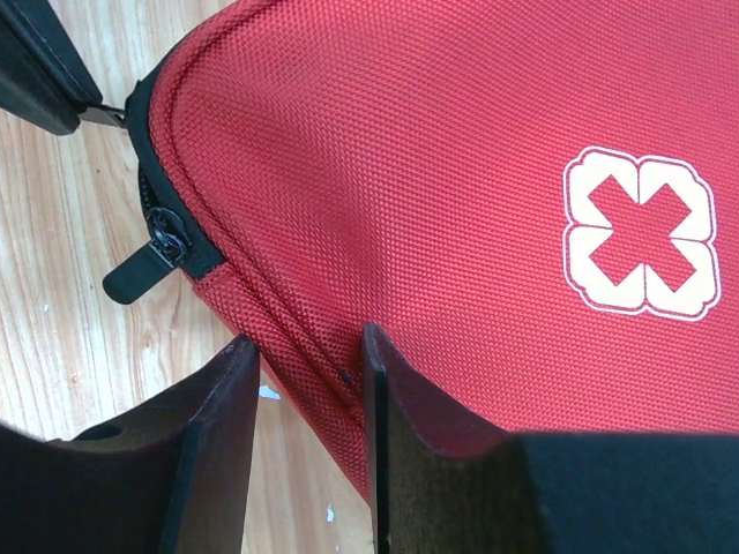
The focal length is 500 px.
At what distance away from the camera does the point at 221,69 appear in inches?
4.75

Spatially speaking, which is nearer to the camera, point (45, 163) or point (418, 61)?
point (418, 61)

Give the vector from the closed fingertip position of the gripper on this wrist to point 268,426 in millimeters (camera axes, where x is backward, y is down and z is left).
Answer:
(-67, 47, 27)

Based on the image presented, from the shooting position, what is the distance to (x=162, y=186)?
12.2cm

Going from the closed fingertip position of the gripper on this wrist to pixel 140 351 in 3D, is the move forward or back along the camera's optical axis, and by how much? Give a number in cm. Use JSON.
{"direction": "forward", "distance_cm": 5.1}

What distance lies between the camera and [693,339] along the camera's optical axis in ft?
0.560

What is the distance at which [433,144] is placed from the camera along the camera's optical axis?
14.3 centimetres

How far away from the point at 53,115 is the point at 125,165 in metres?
0.082

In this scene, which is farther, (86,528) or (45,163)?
(45,163)

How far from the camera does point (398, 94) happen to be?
0.136 m

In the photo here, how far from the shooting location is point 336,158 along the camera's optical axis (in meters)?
0.131

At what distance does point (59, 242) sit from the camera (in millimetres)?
190

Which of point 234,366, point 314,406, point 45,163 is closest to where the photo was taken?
point 234,366

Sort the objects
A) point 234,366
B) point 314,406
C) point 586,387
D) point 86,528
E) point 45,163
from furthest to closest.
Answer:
point 45,163 → point 586,387 → point 314,406 → point 234,366 → point 86,528

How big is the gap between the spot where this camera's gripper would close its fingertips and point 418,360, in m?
0.033

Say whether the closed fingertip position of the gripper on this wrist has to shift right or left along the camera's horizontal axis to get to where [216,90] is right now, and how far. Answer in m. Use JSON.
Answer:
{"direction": "left", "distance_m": 0.021}

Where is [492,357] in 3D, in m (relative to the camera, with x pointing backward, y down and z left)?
(-0.155, 0.024, -0.037)

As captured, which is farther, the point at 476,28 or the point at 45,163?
the point at 45,163

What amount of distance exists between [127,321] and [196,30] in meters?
0.125

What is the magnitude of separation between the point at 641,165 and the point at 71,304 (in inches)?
8.54

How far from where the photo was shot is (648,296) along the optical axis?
170 millimetres

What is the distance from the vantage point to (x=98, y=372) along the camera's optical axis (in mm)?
194

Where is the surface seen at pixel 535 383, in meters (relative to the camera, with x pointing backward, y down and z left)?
(-0.158, 0.033, -0.051)

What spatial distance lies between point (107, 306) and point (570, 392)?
0.575ft

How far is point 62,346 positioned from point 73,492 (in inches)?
6.83

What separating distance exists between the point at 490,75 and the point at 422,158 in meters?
0.034

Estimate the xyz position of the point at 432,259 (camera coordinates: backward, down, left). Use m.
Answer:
(-0.147, -0.005, -0.018)
